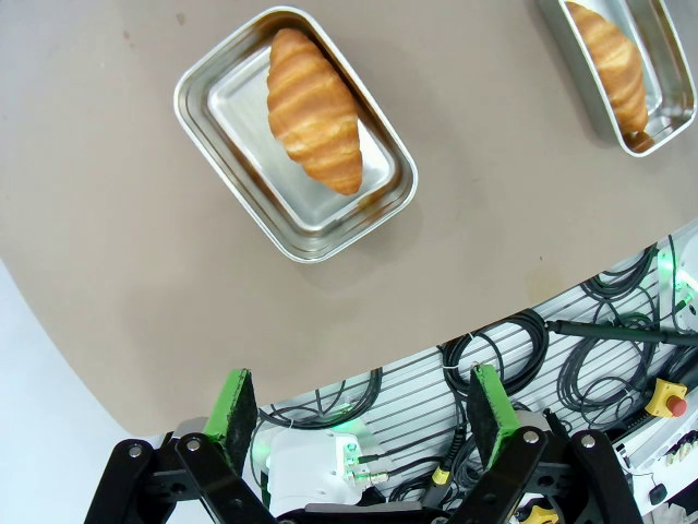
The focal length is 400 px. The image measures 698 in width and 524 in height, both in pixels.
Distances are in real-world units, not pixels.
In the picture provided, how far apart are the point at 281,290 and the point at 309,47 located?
0.753 ft

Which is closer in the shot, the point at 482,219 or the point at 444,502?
the point at 482,219

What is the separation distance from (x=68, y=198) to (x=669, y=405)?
1.032 m

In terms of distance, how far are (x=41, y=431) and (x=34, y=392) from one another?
0.233 ft

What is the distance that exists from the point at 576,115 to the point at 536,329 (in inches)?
13.93

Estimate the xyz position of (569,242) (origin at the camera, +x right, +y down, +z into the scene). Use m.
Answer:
(0.234, -0.026, 0.374)

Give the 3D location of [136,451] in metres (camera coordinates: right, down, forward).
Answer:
(-0.055, 0.048, 0.085)

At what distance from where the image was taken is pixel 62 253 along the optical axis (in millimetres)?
369

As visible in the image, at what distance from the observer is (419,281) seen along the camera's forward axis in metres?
0.389

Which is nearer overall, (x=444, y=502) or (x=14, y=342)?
(x=14, y=342)

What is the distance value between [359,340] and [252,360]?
0.123 meters

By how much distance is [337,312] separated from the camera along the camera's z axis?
402mm

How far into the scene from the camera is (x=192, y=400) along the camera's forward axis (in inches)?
17.84

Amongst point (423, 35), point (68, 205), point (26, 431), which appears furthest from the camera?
point (26, 431)

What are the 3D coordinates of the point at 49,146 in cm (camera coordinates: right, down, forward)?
(-31.8, -12.8, 31.9)

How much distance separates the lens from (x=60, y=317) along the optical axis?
404mm

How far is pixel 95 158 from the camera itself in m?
0.329

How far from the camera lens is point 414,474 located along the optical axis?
709 mm

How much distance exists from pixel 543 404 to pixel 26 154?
0.880m

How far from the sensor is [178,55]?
29.4 centimetres

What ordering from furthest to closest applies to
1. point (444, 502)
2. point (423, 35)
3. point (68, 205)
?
point (444, 502) > point (68, 205) > point (423, 35)

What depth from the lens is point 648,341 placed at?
1.847ft

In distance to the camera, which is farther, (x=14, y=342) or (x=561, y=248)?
(x=14, y=342)
